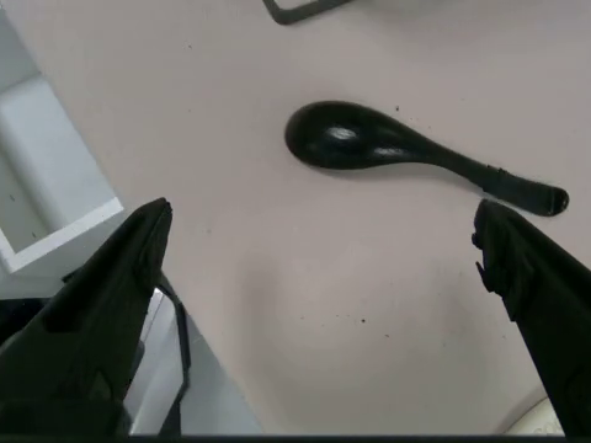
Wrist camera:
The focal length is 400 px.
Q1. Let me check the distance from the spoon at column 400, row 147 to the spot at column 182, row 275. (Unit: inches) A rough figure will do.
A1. Approx. 5 in.

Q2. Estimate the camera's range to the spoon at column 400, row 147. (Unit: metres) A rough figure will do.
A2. Approx. 0.21 m.

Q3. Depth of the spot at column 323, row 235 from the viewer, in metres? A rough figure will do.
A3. Approx. 0.23 m.

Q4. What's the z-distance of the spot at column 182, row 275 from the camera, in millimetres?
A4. Approx. 212 mm.

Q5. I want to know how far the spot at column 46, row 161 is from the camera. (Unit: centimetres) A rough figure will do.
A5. Approx. 62 cm.

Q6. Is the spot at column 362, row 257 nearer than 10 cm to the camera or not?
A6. Nope.

